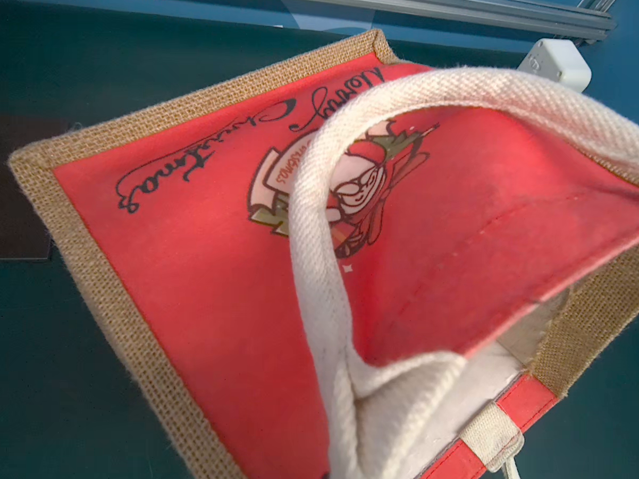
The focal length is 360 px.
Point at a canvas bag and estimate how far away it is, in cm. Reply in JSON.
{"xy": [482, 217], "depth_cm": 9.9}
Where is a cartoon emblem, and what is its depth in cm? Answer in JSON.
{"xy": [383, 156], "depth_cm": 13.7}
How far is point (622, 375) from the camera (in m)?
0.431
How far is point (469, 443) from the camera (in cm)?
28.5
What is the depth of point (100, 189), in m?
0.168
